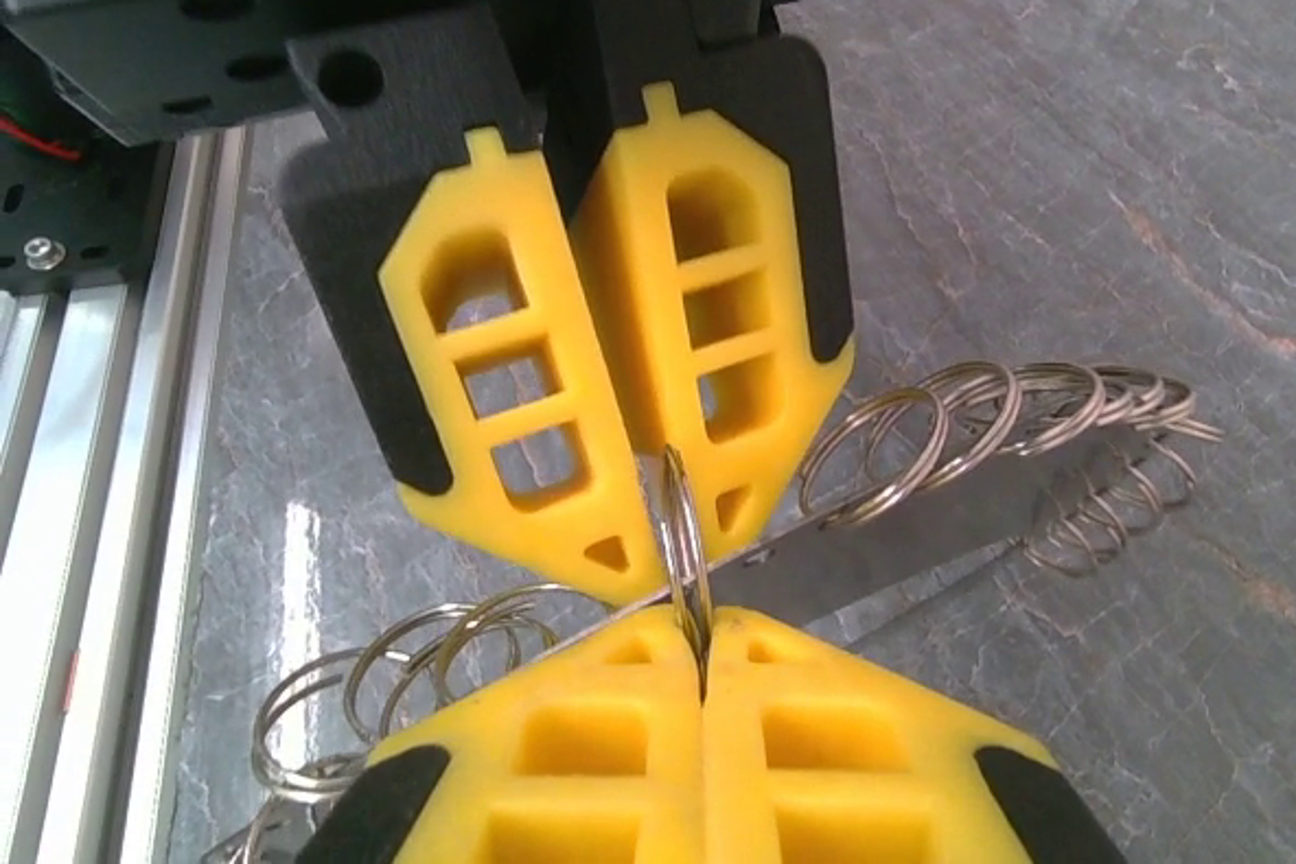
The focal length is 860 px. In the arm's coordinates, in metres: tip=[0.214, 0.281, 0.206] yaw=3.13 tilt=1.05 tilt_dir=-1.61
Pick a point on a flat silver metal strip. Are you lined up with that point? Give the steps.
Flat silver metal strip: at (920, 536)
Spot straight below the gripper: (680, 815)
Error right in the picture ≈ 0.079 m
Error up in the picture ≈ 0.083 m
Picture right, in the arm's axes = (cos(yaw), sin(yaw)) = (cos(3.13), sin(3.13)) = (-1.000, 0.012)
Picture up, in the arm's axes = (-sin(yaw), cos(yaw)) = (-0.012, -1.000)
Move = error right × picture right + error up × picture up = 0.079 × (-1.000, 0.012) + 0.083 × (-0.012, -1.000) = (-0.080, -0.082) m
New position = tip + move = (0.214, 0.281) + (-0.080, -0.082) = (0.134, 0.199) m
Length of the move = √((-0.080)² + (-0.082)²) = 0.115 m
Lined up (within 0.02 m)? 0.115 ≥ 0.02, so no
